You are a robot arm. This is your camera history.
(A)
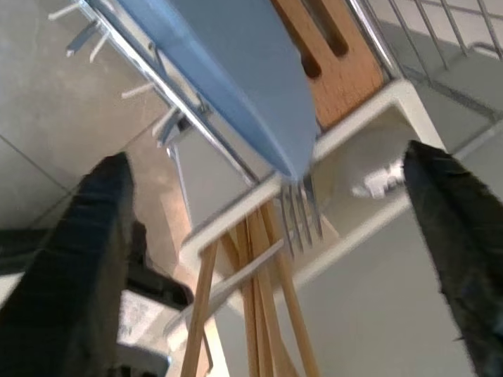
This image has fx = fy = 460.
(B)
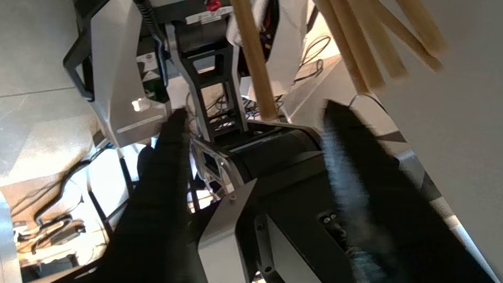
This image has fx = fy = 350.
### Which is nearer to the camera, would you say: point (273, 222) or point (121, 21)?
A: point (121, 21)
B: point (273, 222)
B: point (273, 222)

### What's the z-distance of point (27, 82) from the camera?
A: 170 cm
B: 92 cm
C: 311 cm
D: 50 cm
B: 92 cm

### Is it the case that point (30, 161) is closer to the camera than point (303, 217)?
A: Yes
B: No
B: No

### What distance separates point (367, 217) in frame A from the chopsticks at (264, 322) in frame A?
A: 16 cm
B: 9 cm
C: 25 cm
B: 9 cm

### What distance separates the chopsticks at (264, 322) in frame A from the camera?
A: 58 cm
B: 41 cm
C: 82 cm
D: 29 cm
D: 29 cm

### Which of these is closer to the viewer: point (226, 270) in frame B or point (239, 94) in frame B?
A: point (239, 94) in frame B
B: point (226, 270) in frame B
B: point (226, 270) in frame B

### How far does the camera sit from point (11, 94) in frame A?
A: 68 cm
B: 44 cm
A: 68 cm

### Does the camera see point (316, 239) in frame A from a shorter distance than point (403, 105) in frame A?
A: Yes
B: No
B: No

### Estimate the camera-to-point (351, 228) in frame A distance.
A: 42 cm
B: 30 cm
B: 30 cm

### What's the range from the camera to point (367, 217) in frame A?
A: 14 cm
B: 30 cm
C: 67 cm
B: 30 cm

